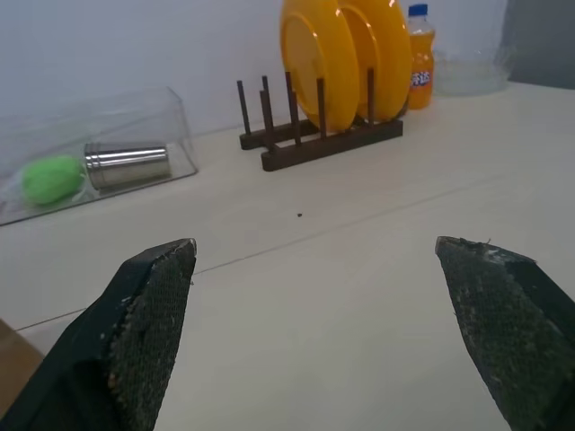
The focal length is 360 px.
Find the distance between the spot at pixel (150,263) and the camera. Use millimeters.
77mm

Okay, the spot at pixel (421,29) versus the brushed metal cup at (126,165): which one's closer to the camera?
The brushed metal cup at (126,165)

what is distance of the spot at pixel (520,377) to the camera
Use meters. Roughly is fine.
0.07m

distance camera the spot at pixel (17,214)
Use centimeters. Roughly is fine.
41cm

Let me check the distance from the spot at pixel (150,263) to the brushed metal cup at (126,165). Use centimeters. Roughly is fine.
39cm

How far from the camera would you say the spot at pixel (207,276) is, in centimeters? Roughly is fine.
27cm

